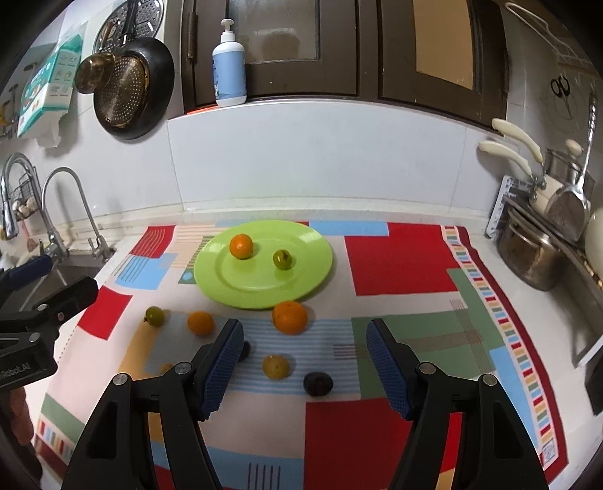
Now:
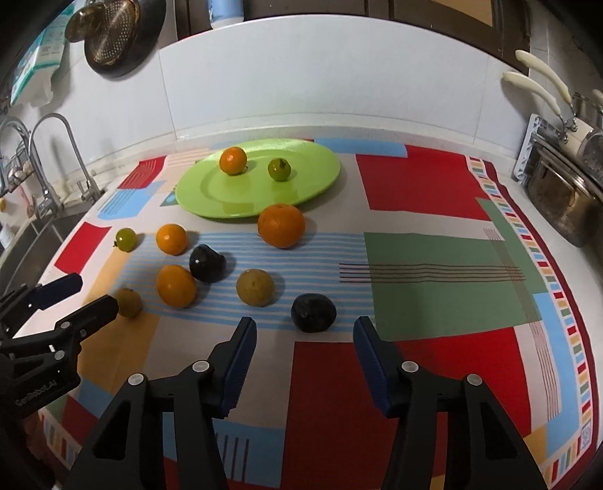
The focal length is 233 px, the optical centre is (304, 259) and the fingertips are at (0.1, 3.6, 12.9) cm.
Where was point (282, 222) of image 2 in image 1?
[291, 317]
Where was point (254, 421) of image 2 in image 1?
[282, 454]
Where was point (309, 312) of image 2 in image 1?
[315, 383]
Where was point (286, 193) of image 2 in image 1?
[290, 284]
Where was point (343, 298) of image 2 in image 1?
[337, 371]
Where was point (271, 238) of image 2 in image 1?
[283, 329]
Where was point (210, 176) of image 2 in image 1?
[221, 258]
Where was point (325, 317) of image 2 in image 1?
[326, 386]
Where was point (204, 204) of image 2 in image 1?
[221, 290]
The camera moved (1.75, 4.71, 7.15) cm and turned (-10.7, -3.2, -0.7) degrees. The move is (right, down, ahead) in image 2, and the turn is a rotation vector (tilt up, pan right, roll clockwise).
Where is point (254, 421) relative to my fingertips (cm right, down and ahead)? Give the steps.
In image 1: (282, 454)
Lens distortion: noticeable, but triangulation still works here
Corrected for the turn = (282, 454) rotated by (10.7, 3.2, 0.7) degrees = (295, 389)
Shift in x = 295 - 254 = 41 px
Pixels from centre = 295 - 304 = -9 px
Depth = (focal length × move right - pixels from centre × move ahead) / shift = (233 × 1.75 - (-9) × 7.15) / 41 = (407.75 - (-64.35)) / 41 = 472.1 / 41 = 11.5 cm
Right of the camera ≈ -3.1 cm
Down from the camera ≈ 10.0 cm
Offset = (right, down, depth) - fingertips = (-3.1, 10.0, 11.5) - (0.1, 3.6, 12.9) = (-3.2, 6.4, -1.4) cm
Between the fingers? no
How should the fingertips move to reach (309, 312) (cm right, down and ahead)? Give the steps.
In image 1: (315, 383)
Lens distortion: too large to triangulate
Depth by eye ≈ 13.9 cm
Right of the camera = (x - centre x) × depth / focal length = (309 - 304) × 13.9 / 233 = 0.3 cm
Down from the camera = (y - centre y) × depth / focal length = (312 - 259) × 13.9 / 233 = 3.2 cm
Offset = (right, down, depth) - fingertips = (0.3, 3.2, 13.9) - (0.1, 3.6, 12.9) = (0.2, -0.4, 1.0) cm
Between the fingers? maybe
